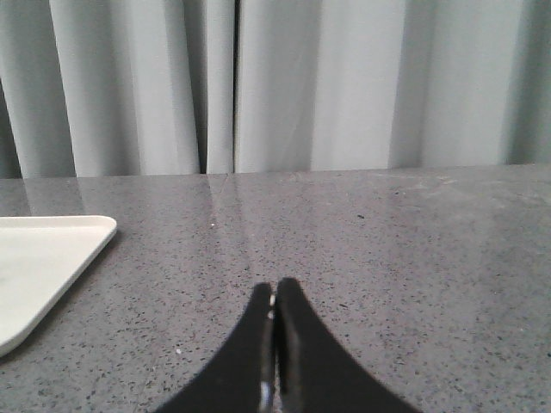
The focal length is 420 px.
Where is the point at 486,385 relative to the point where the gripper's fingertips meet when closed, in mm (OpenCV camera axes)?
(114, 71, 117)

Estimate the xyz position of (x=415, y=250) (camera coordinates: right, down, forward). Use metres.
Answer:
(0.130, 0.050, 0.389)

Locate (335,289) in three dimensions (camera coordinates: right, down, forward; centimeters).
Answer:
(4.8, 7.2, 32.8)

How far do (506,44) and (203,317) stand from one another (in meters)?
0.575

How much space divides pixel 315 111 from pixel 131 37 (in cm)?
29.0

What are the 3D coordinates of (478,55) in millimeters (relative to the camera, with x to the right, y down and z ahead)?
(300, -206, 624)

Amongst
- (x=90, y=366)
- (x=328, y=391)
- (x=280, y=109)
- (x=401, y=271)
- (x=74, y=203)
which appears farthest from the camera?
(x=280, y=109)

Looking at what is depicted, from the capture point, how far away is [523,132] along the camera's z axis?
2.222 feet

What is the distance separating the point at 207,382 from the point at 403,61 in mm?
613

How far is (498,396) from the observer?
8.89 inches

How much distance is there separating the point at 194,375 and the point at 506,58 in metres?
0.607

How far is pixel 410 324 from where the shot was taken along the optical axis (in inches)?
11.22

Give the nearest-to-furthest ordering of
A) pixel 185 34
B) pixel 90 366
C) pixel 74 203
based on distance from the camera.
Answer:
pixel 90 366
pixel 74 203
pixel 185 34

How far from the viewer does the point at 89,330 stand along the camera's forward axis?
0.943 ft

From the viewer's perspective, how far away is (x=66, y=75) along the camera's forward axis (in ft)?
1.980

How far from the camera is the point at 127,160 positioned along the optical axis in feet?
2.242

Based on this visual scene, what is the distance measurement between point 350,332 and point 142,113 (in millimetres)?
486

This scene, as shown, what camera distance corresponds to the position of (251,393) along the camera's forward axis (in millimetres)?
65

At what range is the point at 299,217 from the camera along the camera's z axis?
1.547 feet

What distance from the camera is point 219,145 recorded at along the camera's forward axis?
64.0 cm

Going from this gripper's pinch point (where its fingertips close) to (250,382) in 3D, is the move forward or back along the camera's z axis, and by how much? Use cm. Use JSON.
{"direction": "back", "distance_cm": 4.8}

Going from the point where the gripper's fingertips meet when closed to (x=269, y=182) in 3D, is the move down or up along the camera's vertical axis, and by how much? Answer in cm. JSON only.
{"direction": "up", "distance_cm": 5.1}

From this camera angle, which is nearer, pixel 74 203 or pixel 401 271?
pixel 401 271

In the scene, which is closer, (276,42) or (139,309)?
(139,309)

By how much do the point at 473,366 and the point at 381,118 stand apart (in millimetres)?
443

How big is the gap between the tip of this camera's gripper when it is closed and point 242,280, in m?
0.232

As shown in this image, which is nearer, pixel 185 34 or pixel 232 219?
pixel 232 219
